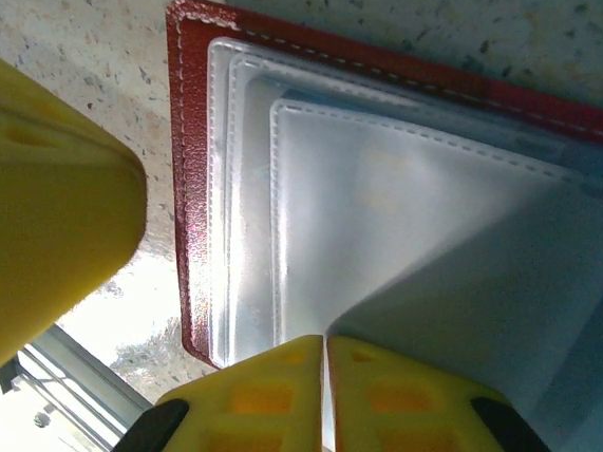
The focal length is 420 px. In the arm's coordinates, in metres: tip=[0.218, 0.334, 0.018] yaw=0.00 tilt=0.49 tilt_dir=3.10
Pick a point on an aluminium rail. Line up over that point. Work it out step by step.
Aluminium rail: pixel (78, 390)
Where the gripper would land: (344, 331)
Offset right in the image ≈ -0.159 m
Offset up in the image ≈ -0.112 m
Image right, in the arm's axes = (cos(yaw), sin(yaw)) = (cos(0.00), sin(0.00)) = (1.000, 0.000)
Image up, in the arm's axes = (-sin(yaw), cos(yaw)) = (0.000, 1.000)
Move = offset right * image right + offset up * image up = -0.159 * (1.000, 0.000) + (-0.112) * (0.000, 1.000) = (-0.159, -0.112) m
Goal = tip + move = (0.218, 0.334) + (-0.159, -0.112) = (0.059, 0.222) m
Length of the move = sqrt((-0.159)^2 + (-0.112)^2) = 0.194 m
Lined up to begin with (within 0.02 m)? 0.194 >= 0.02, so no
